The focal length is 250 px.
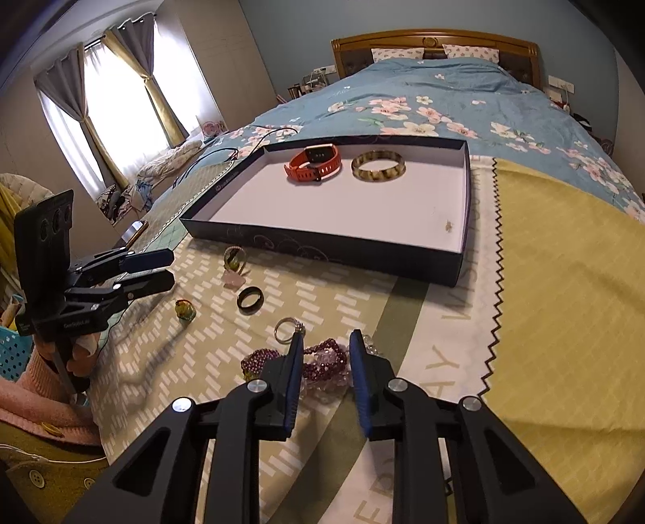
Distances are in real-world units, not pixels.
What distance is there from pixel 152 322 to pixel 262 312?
134 mm

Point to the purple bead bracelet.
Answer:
[323, 363]

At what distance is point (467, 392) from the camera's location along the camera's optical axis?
0.347 feet

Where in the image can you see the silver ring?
(286,325)

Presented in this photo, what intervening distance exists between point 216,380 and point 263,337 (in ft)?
0.15

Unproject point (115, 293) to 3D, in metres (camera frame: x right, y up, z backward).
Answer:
(-0.158, -0.011, -0.138)

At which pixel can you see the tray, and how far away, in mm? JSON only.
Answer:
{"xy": [323, 248], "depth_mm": 180}

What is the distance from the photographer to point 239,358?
159mm

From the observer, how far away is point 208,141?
2.04 metres

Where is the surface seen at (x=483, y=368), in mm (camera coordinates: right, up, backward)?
(89, -50, -110)

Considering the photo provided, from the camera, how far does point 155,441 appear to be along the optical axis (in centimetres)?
4.8

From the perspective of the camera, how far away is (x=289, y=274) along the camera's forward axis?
196 millimetres

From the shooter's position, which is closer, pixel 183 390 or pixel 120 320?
pixel 183 390

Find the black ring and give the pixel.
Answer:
[250, 298]

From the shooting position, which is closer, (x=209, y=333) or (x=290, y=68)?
(x=209, y=333)

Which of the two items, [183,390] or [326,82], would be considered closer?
[183,390]

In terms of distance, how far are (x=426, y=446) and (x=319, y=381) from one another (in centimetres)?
8.2

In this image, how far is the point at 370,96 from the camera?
690 millimetres

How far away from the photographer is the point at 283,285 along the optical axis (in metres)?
0.19

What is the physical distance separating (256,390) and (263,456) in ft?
0.25

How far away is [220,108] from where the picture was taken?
6.240ft

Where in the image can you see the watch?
(317, 163)
